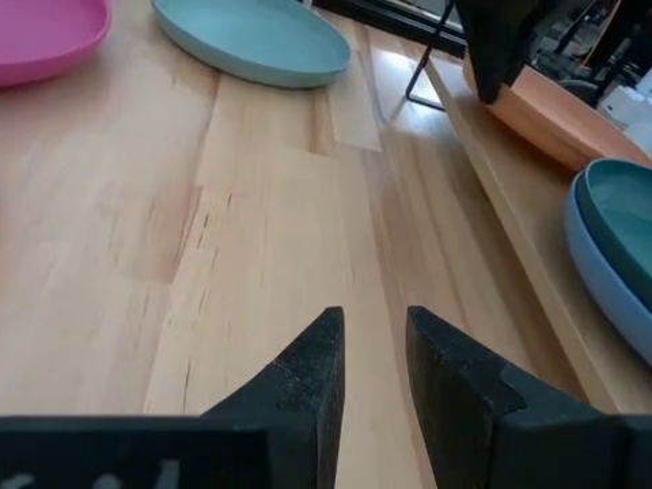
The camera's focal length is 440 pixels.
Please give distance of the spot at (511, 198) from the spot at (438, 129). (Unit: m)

approx. 0.177 m

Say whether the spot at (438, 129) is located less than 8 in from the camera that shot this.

nope

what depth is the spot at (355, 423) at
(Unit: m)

approx. 0.186 m

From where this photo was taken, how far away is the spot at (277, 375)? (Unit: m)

approx. 0.069 m

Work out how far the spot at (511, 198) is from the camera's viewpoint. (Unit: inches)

approx. 10.5 in

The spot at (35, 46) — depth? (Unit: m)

approx. 0.287 m

